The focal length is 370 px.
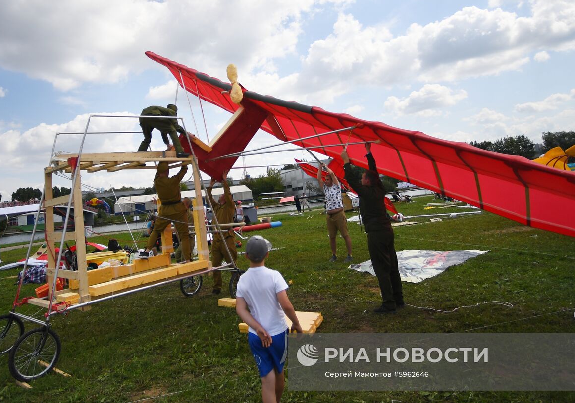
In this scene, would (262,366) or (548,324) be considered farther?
(548,324)

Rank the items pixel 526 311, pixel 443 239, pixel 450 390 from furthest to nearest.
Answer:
pixel 443 239, pixel 526 311, pixel 450 390

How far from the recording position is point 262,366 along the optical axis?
8.97 ft

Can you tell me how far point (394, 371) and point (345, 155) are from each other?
2764 millimetres

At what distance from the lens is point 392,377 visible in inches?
141

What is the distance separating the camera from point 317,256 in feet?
34.0

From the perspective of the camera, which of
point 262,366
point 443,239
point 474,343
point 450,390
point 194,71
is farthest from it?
point 443,239

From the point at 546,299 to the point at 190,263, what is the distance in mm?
5256

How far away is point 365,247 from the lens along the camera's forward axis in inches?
429

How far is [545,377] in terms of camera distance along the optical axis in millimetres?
3307

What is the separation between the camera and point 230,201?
24.3 feet

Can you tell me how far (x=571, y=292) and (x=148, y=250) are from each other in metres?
6.76

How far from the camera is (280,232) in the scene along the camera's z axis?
714 inches

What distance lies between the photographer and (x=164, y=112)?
5.96m

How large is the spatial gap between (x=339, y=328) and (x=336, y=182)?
194 inches

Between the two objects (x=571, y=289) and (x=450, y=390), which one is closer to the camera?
(x=450, y=390)

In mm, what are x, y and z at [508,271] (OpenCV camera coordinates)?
(4148, 1302, 6887)

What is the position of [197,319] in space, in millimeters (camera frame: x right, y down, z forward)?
(-1428, 1879, 5858)

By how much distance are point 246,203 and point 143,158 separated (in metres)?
41.0

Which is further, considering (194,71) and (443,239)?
(443,239)

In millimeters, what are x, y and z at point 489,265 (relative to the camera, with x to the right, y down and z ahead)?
(4057, 1286, 7379)

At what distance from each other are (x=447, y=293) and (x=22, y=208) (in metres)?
18.5

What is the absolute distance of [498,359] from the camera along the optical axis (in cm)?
372
